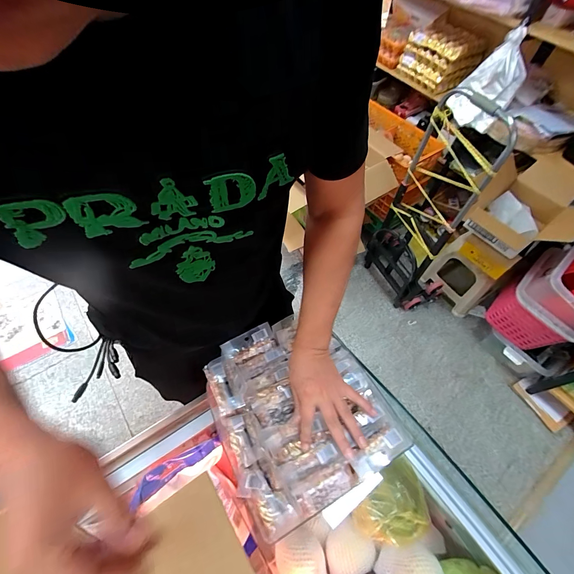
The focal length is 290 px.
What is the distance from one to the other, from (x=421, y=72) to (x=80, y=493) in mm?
2000

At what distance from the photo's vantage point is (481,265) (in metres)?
1.35

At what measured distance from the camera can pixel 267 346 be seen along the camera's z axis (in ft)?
1.86

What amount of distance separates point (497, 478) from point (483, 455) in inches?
3.33

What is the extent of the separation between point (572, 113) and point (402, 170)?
72.0 centimetres

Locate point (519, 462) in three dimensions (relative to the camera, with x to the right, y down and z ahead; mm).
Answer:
(1051, 793, 1320)

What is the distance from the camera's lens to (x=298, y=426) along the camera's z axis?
0.46 meters

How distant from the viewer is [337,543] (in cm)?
58.8

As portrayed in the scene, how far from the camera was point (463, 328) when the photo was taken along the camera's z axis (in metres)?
1.58

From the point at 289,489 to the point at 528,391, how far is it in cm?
163.4

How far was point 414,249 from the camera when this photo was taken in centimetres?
131.2

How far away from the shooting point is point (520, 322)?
1.23m

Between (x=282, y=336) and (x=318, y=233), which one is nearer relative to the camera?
(x=318, y=233)

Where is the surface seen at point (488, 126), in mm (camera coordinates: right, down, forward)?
(911, -726, 1323)

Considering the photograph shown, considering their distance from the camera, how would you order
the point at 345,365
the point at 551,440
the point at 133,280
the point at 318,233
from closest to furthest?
1. the point at 133,280
2. the point at 318,233
3. the point at 345,365
4. the point at 551,440

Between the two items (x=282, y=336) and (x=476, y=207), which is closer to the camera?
(x=282, y=336)

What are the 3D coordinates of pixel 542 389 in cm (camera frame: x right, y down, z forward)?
(123.5, 49.7, 141.1)

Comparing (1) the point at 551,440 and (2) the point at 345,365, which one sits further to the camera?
(1) the point at 551,440

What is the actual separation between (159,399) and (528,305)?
1595 millimetres

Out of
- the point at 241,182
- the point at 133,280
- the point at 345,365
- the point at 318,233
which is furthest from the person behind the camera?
the point at 345,365

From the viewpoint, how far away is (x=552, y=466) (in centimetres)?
124.1

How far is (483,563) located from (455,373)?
3.208ft

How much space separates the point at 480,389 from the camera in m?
1.43
